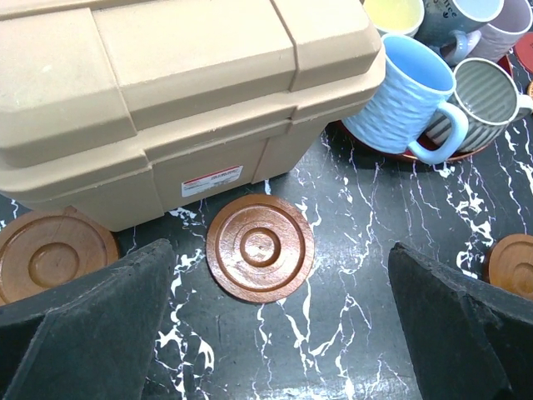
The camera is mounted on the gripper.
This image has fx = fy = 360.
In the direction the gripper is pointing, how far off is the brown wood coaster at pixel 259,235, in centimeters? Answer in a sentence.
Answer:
Measured along the approach axis, the fingertips are short of the brown wood coaster at pixel 259,235 by 12.8 centimeters.
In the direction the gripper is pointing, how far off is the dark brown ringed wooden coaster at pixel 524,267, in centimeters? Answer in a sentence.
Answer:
Measured along the approach axis, the fingertips are short of the dark brown ringed wooden coaster at pixel 524,267 by 13.1 centimeters.
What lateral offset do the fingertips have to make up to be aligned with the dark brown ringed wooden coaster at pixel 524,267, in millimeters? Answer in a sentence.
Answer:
The TCP must translate sideways to align with the dark brown ringed wooden coaster at pixel 524,267, by 285 millimeters right.
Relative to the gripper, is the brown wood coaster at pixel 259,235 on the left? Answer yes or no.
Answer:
Yes
